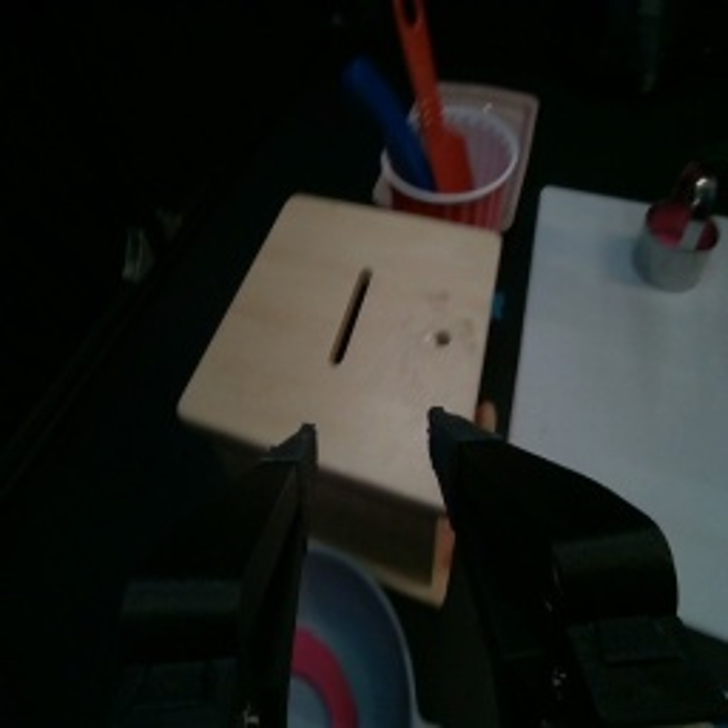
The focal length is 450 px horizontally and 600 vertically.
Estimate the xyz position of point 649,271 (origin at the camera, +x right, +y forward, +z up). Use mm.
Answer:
(268, 413, 66)

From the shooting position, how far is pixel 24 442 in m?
0.381

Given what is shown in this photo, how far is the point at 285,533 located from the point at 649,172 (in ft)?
1.851

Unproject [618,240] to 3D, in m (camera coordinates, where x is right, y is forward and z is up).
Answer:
(0.261, 0.453, 0.096)

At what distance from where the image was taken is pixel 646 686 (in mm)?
65

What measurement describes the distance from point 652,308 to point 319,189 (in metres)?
0.375

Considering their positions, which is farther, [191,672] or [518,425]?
[518,425]

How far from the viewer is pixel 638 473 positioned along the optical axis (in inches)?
12.79

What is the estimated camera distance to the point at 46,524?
1.172ft

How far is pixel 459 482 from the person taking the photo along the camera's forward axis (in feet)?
0.392

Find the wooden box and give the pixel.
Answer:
[285,342]

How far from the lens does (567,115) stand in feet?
1.913

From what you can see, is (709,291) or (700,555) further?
(709,291)

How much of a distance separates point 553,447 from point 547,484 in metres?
0.277

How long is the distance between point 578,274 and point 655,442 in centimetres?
14.8

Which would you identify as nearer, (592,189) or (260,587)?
(260,587)

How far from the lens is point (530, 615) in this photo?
0.105 m

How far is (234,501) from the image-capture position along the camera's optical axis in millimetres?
94
